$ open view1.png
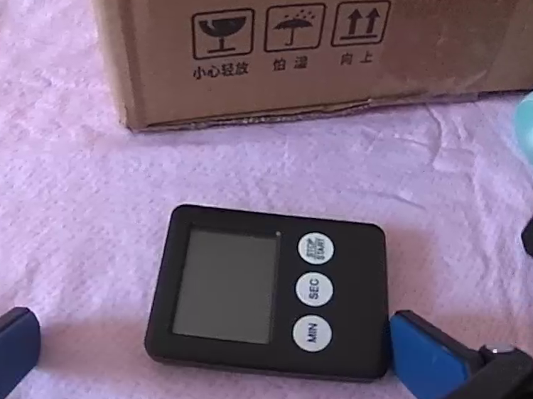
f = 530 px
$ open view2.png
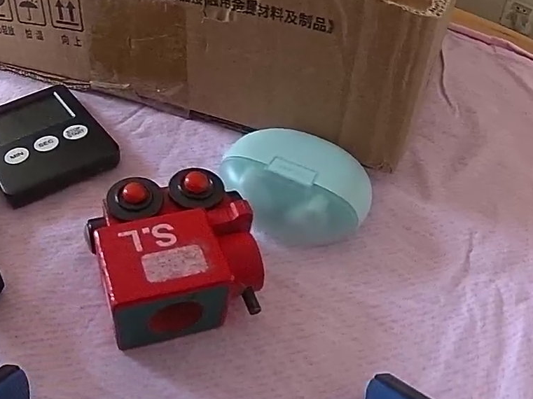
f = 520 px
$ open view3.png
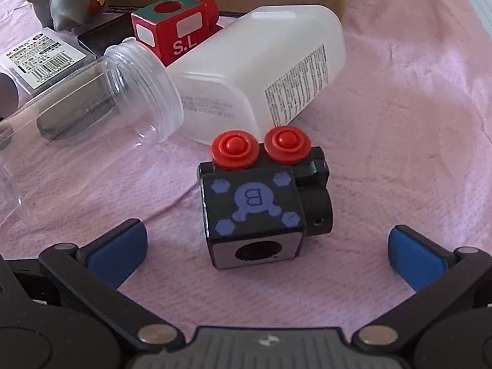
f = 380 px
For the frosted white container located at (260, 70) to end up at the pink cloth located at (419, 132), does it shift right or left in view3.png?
Right
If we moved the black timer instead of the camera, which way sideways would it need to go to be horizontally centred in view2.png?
Right
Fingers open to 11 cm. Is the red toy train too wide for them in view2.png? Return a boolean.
False
